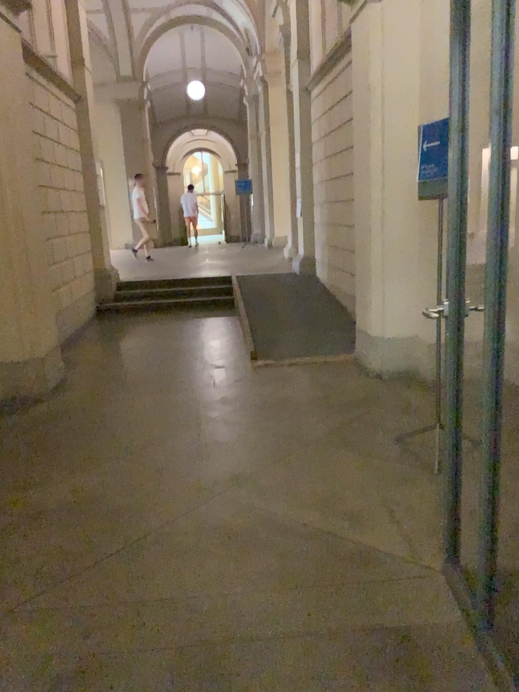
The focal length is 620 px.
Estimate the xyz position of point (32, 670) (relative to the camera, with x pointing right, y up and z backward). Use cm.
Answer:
(-73, -104, -199)

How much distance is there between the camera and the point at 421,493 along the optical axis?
3.04m

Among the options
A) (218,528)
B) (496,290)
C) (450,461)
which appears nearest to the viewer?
(496,290)

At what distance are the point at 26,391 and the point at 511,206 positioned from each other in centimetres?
427

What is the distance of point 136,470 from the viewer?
347 centimetres

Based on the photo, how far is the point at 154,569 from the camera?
2.51 metres

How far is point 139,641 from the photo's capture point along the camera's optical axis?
2094mm

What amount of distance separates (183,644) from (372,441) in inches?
77.2

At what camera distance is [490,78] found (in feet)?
5.46

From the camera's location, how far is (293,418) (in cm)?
421

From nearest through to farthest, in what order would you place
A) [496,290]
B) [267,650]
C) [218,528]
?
[496,290] → [267,650] → [218,528]

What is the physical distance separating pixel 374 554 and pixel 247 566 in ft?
1.72

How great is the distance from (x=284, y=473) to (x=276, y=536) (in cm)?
67

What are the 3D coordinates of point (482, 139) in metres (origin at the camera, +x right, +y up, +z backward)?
(0.65, 0.60, -1.80)

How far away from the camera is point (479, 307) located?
179 cm

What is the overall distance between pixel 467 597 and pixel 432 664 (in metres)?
0.35

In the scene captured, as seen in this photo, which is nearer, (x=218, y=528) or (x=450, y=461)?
(x=450, y=461)

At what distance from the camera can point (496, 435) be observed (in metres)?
1.79

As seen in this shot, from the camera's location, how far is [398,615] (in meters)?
2.16

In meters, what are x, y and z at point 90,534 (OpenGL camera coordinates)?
(-0.76, -0.85, -2.81)

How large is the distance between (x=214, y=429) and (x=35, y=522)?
1.39 m
